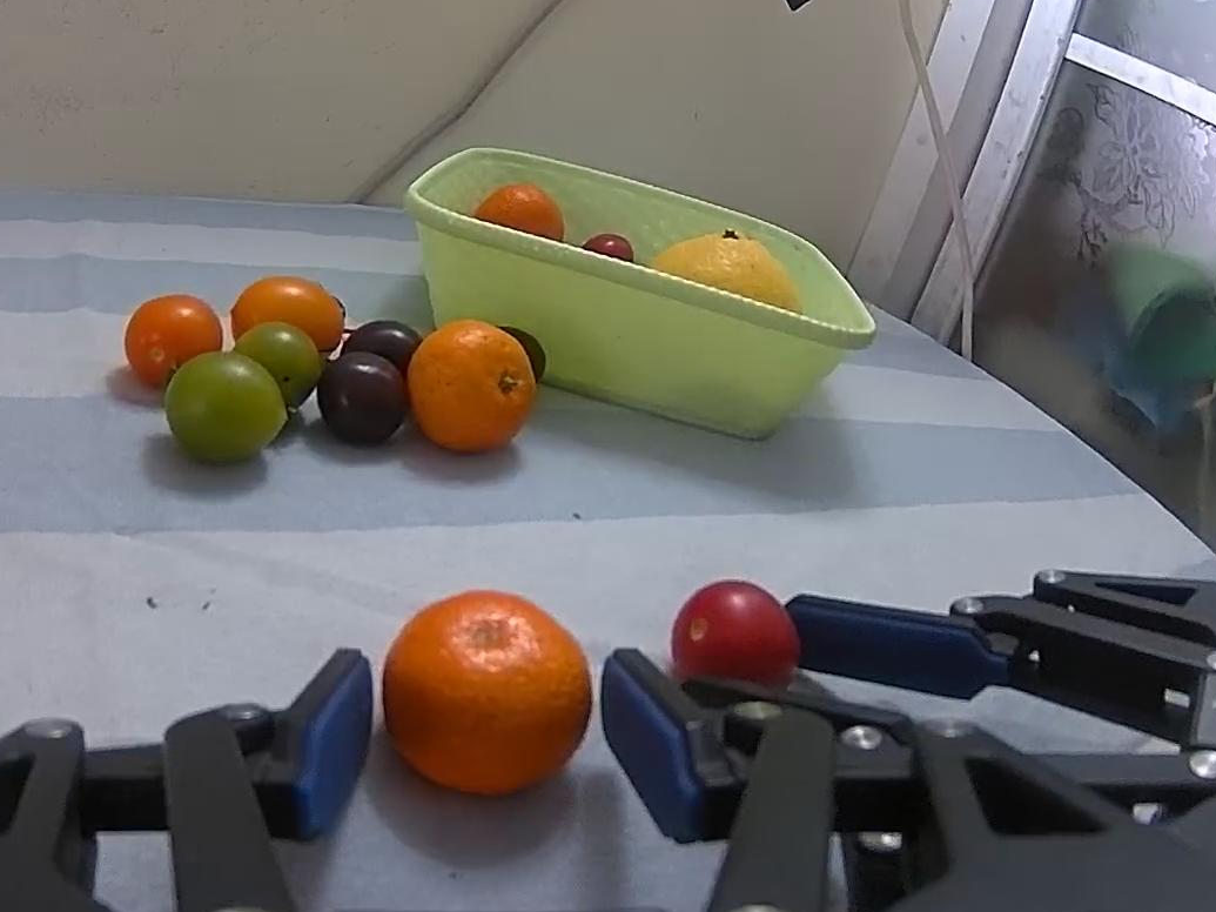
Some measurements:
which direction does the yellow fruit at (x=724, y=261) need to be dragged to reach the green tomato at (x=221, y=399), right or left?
left
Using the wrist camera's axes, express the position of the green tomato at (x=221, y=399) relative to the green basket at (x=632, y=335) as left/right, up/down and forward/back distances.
left by 11.3 centimetres; down by 2.7 centimetres; back by 7.7 centimetres
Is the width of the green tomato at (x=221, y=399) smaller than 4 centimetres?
yes
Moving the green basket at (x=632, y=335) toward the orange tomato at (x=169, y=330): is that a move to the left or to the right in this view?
left
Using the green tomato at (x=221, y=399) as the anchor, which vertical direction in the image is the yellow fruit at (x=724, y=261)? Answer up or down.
up
